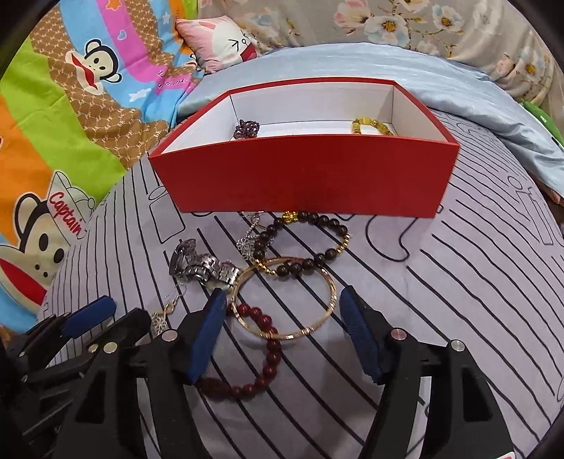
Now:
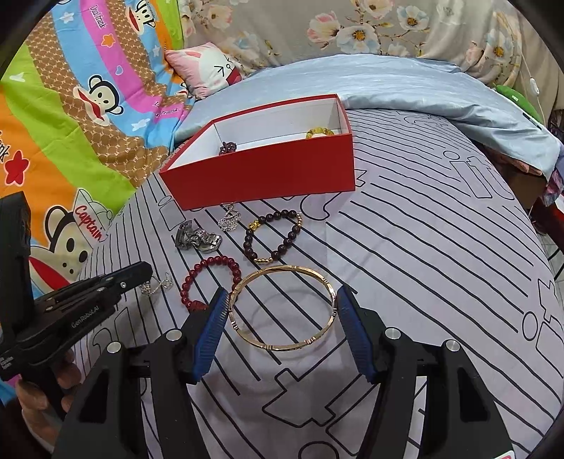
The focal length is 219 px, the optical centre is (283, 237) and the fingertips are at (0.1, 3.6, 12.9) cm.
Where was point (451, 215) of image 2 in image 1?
[528, 266]
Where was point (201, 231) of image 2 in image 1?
[211, 260]
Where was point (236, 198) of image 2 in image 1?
[264, 206]
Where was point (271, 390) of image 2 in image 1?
out of view
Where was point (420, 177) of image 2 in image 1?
[496, 208]
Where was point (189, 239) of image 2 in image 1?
[191, 269]
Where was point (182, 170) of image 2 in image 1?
[182, 155]
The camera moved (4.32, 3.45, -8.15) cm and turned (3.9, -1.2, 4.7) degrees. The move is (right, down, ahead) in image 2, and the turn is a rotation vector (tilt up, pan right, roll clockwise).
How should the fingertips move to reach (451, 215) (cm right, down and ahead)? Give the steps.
Same point in image 1: (528, 266)
Lens distortion: too large to triangulate
Depth by eye ~ 16.6 cm
Right of the camera ~ 16.3 cm
Down from the camera ~ -2.2 cm
Offset = (right, down, depth) - fingertips = (16.3, -2.2, 16.6) - (0.1, 3.6, 12.9) = (16.2, -5.8, 3.7) cm
Would the fingertips close on that exact spot? no
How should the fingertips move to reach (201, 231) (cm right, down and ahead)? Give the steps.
Same point in image 1: (211, 260)
Lens distortion: small
Without the rotation = (211, 260) rotated by (-3.9, 1.2, -4.7) degrees = (218, 281)
Parallax in y = 281 - 231 = 50 px
Pixels from centre = 281 - 237 = 44 px
Depth = (focal length * move down - pixels from centre * move ahead) / parallax = (219 * 3.45 - 44 * (-8.15)) / 50 = (755.55 - (-358.6)) / 50 = 1114.15 / 50 = 22.3 cm
Right of the camera ~ -8.8 cm
Down from the camera ~ -0.6 cm
Offset = (right, down, depth) - fingertips = (-8.8, -0.6, 22.3) - (0.1, 3.6, 12.9) = (-8.9, -4.2, 9.4) cm
Would the fingertips close on that exact spot? no
